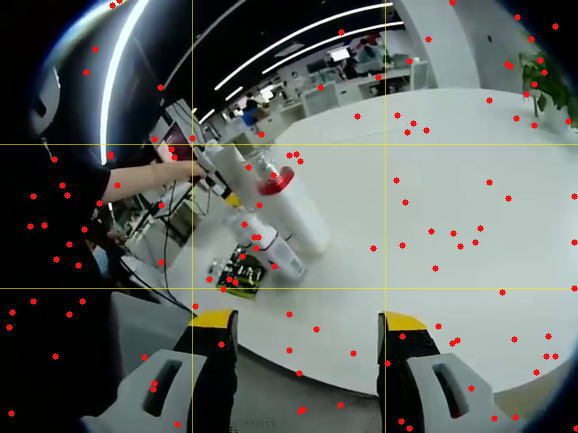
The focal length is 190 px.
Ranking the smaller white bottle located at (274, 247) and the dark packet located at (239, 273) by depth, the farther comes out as the dark packet.
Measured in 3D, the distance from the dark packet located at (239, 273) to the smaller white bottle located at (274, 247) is 0.151 metres.
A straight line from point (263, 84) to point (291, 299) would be 5.738 metres long.
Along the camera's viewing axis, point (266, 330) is 0.221 metres out.
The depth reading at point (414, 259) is 0.196 metres.
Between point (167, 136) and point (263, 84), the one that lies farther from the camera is point (263, 84).
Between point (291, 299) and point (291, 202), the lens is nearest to point (291, 202).
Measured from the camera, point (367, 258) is 0.232 metres away.
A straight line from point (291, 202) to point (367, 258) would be 0.119 metres long.
